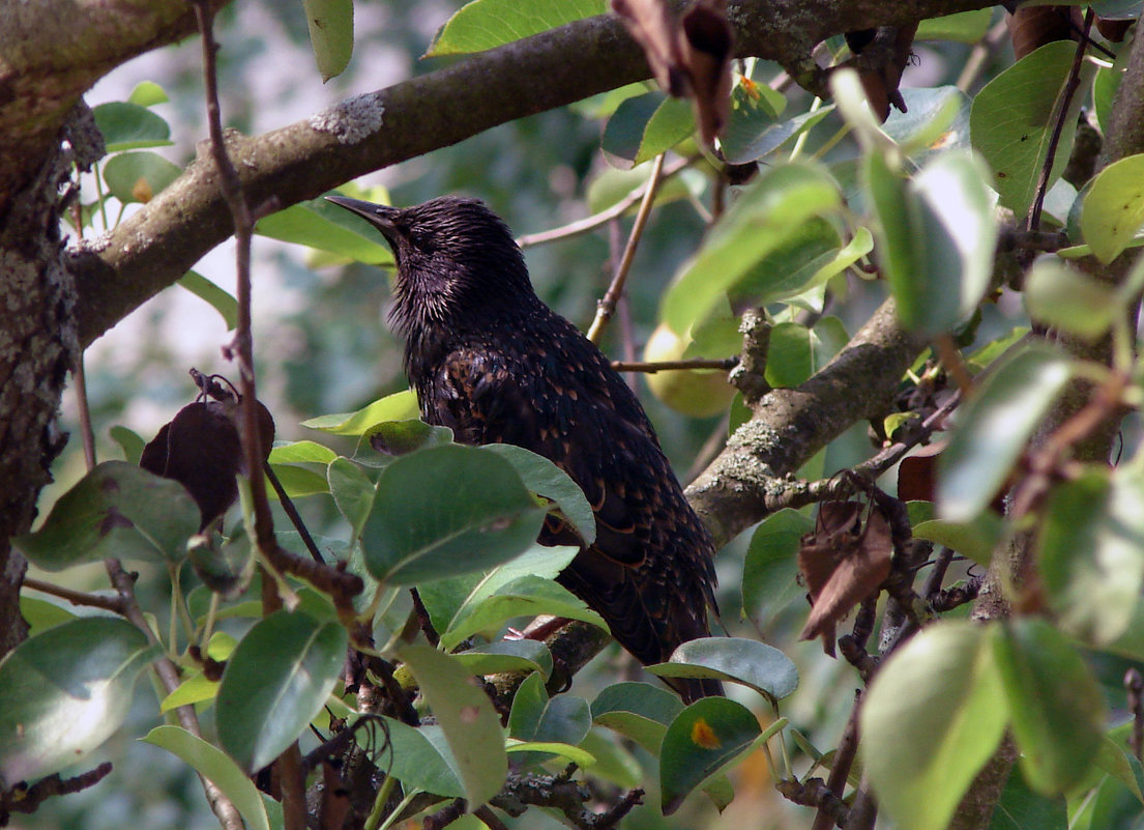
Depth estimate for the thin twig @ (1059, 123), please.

around 21.6 in

